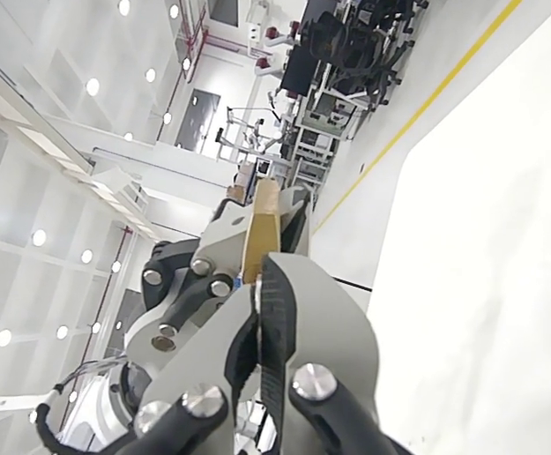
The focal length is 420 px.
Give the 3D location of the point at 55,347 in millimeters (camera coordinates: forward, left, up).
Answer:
(5871, 3269, -1754)

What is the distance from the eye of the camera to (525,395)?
237 millimetres

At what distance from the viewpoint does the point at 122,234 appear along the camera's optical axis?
23.066ft

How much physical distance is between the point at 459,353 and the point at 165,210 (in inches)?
280.44

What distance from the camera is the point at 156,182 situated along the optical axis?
235.86 inches

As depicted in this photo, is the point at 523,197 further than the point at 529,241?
Yes

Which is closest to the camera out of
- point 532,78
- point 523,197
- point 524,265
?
point 524,265

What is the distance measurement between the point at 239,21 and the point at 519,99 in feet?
25.197

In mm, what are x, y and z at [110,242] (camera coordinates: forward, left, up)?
(6944, 2739, -201)

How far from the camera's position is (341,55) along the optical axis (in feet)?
15.356

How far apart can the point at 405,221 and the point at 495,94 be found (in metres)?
0.173

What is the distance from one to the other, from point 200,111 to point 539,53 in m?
7.187

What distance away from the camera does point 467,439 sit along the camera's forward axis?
273 mm

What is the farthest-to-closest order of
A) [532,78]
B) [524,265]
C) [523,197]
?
[532,78], [523,197], [524,265]

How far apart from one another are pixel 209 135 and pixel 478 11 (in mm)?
4883

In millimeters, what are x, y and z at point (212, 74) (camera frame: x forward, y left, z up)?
(7272, 1030, 2546)

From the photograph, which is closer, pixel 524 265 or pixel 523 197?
pixel 524 265

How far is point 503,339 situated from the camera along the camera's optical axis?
275 mm

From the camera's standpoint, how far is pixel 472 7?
2.848m

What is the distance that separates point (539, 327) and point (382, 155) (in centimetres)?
395.2

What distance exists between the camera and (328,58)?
4.767 m

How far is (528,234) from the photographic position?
0.288 meters
